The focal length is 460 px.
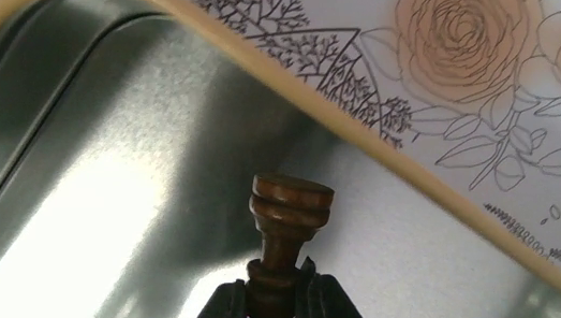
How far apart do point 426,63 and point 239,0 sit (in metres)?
0.05

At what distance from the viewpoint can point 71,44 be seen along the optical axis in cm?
10.5

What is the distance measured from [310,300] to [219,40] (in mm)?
65

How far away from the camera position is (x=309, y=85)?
11.9 cm

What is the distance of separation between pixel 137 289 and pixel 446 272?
84 mm

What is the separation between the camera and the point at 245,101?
0.12m

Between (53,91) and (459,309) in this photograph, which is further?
(459,309)

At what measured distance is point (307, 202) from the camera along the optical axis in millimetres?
89

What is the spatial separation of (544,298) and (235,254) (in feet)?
0.29

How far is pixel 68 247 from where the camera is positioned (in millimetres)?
117

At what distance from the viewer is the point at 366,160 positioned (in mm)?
122

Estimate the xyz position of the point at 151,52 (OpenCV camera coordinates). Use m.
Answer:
(-0.031, -0.026, 0.110)

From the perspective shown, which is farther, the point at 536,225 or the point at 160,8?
the point at 536,225

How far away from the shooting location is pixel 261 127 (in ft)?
0.39

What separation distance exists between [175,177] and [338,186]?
0.04 metres

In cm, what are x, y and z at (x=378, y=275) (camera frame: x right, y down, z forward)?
(2.7, 3.2, 12.8)

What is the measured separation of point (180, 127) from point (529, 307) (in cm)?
11.0

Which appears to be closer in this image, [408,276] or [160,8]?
[160,8]

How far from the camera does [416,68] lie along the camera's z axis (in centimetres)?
12.1

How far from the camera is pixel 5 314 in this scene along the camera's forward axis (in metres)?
0.12

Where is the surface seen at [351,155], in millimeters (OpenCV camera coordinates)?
(18, -1, 121)
